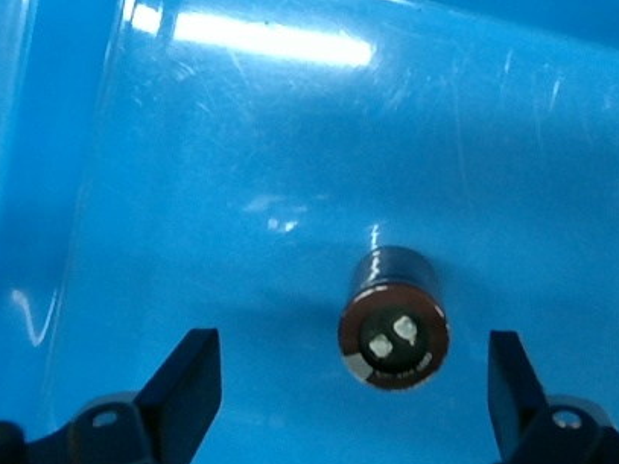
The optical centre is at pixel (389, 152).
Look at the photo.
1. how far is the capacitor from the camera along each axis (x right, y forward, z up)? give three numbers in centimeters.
(0.1, 15.4, -4.6)
